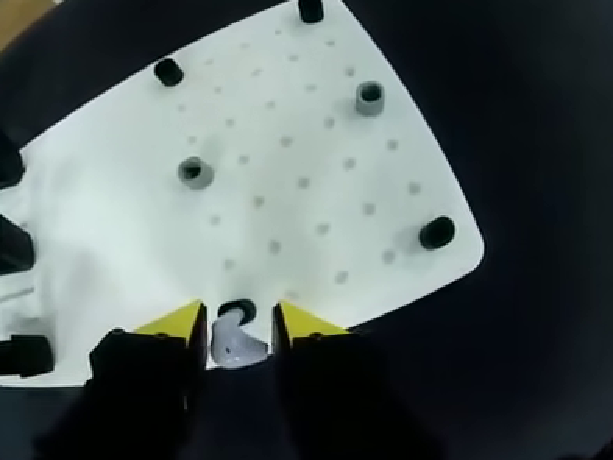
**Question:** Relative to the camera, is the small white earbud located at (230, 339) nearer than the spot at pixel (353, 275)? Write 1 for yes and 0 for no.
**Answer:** 1

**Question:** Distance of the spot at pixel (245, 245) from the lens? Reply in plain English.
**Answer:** Its depth is about 13.1 centimetres.

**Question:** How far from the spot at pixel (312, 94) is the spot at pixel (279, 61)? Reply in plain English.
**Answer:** That's roughly 2.6 centimetres.

